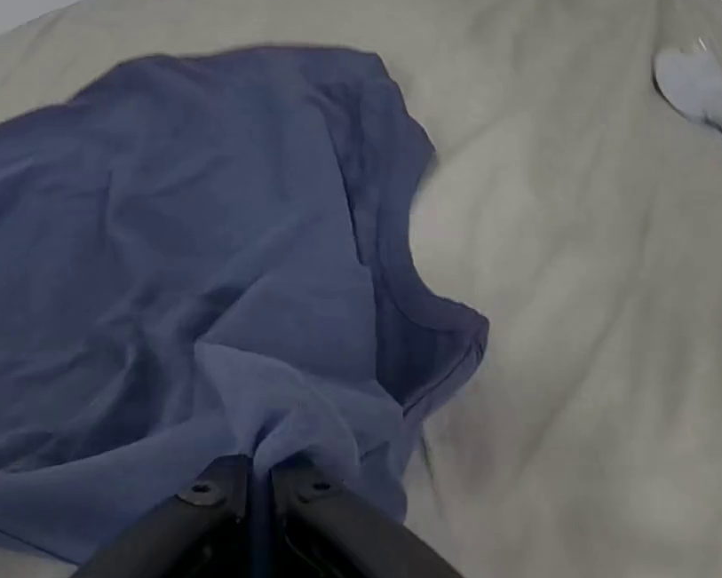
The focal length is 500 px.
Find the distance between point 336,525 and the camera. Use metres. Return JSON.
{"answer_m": 0.078}
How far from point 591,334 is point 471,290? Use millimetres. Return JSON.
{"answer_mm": 65}
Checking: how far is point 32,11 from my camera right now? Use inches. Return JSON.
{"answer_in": 33.8}
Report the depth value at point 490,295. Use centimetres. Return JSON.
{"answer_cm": 25.5}
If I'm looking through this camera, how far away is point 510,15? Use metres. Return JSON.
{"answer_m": 0.423}
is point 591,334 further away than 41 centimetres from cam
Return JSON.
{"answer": false}
